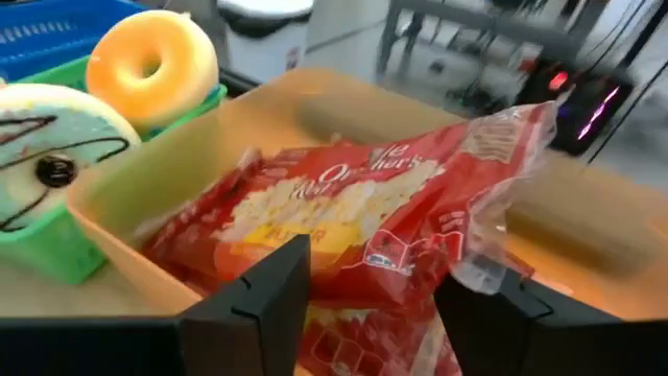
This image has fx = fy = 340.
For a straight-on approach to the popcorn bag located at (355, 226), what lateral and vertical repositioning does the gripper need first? 0.004 m left / 0.007 m up.
